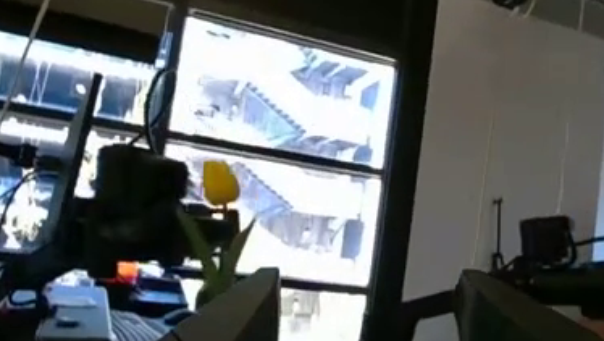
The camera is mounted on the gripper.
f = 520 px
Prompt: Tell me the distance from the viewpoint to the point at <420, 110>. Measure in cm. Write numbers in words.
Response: seventy-one centimetres

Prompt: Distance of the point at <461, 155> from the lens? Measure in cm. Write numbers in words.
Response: three hundred forty-nine centimetres

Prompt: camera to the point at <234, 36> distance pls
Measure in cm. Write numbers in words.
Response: three hundred fifty-six centimetres

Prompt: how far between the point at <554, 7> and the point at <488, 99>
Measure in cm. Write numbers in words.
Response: eighty-six centimetres

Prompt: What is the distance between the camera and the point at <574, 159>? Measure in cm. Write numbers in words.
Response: three hundred fifty-nine centimetres

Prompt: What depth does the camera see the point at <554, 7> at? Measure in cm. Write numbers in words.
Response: three hundred sixty-nine centimetres

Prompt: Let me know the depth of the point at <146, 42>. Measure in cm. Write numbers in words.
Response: three hundred forty-seven centimetres

